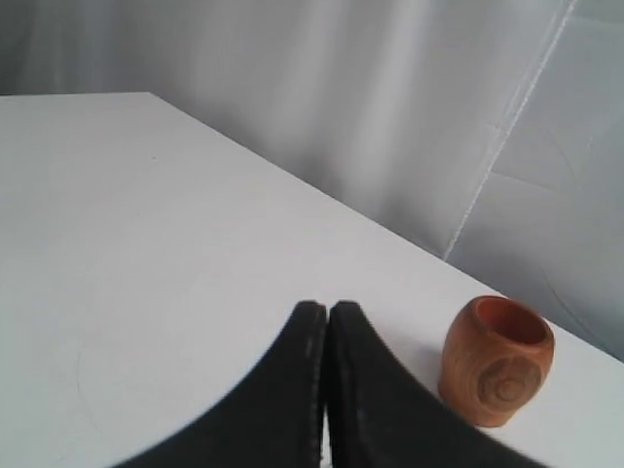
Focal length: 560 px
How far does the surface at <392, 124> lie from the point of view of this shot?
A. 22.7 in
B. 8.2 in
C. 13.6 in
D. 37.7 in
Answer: D
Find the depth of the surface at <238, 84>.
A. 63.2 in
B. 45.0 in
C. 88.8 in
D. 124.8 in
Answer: B
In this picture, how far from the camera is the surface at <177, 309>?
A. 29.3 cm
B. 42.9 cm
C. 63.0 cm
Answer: C
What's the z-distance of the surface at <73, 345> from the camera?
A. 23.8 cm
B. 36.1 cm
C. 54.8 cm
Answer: C
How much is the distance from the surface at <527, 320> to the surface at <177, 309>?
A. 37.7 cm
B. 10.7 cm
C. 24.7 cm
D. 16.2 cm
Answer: A
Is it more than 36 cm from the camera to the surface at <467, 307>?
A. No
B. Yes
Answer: B
